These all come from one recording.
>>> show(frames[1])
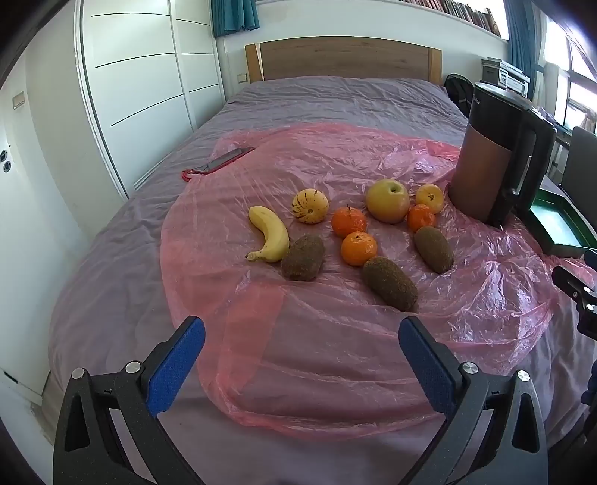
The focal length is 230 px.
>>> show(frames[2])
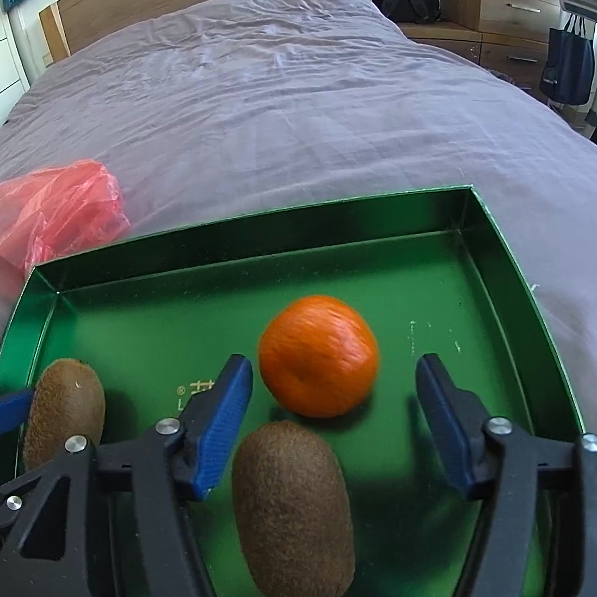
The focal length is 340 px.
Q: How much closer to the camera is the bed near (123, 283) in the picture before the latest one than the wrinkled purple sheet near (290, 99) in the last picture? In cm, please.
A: 6.1
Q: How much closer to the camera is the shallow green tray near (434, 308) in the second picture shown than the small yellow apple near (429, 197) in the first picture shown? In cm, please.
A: 16.2
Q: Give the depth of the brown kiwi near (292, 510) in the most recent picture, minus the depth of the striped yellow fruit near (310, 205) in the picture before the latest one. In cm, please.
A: -23.5
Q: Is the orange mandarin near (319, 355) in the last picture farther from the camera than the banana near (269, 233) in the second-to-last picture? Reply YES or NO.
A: NO
